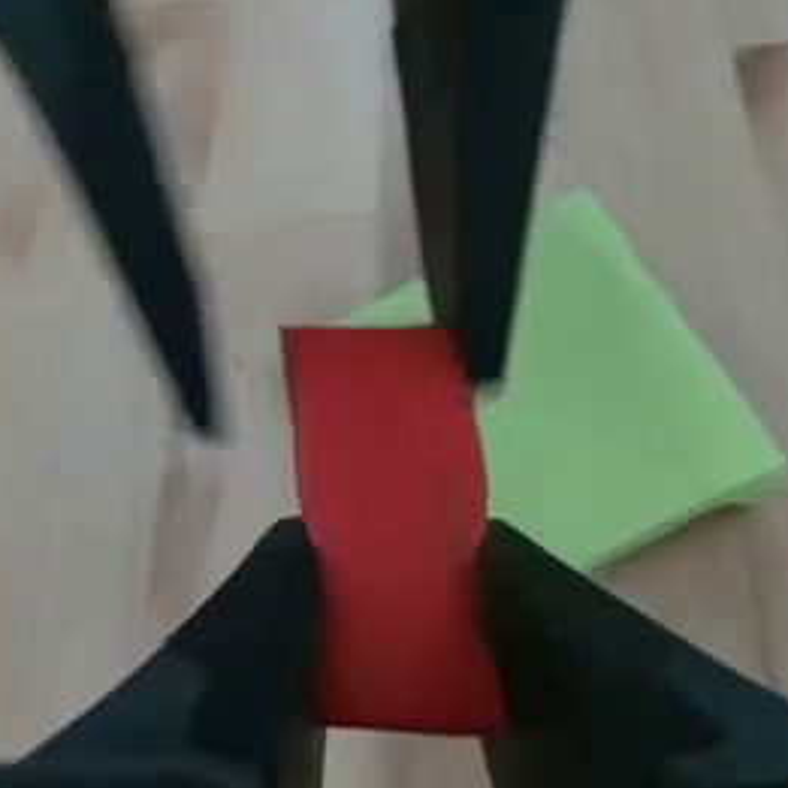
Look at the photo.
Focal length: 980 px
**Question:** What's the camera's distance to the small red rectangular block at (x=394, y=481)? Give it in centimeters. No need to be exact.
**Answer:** around 10 cm

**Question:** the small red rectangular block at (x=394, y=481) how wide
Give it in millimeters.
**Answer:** around 17 mm

